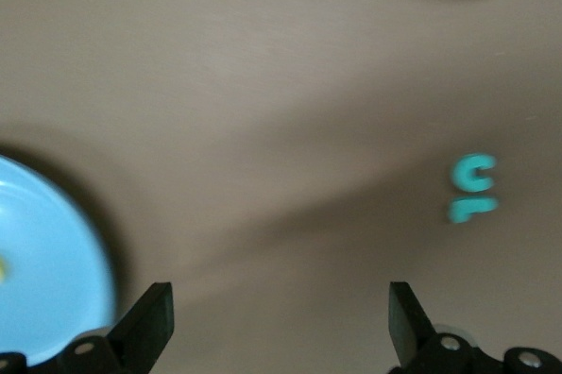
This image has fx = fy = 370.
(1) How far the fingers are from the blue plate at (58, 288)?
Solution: 20.7 cm
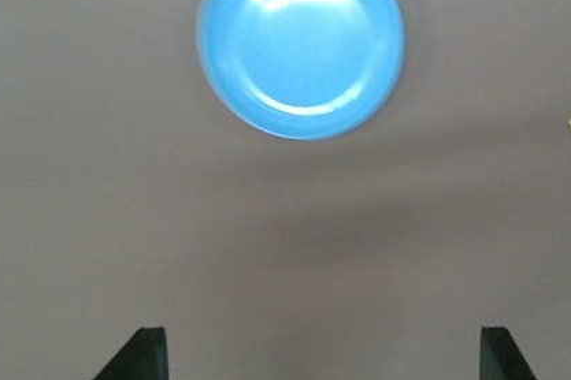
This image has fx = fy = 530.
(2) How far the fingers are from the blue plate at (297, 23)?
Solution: 41.4 cm
